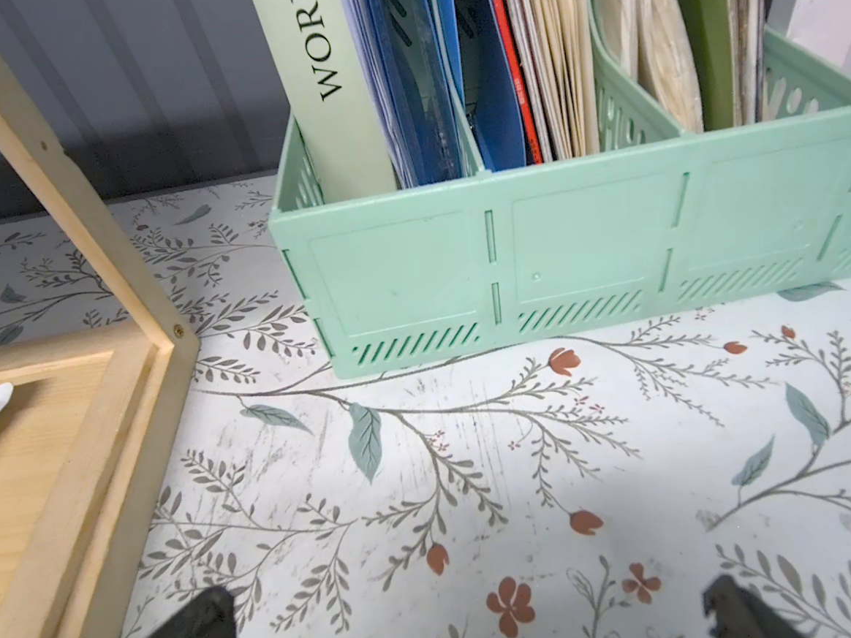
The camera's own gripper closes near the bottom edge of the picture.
Forward gap along the tool axis between gripper tips and the mint-green file organizer at (684, 221) (mm)? 161 millimetres
Is the gripper to the left of the mint-green file organizer at (684, 221) in the image? Yes
how much up/down does the arm need to go, in the gripper frame, to face the mint-green file organizer at (684, 221) straight on
In mm, please. Up by 30 millimetres
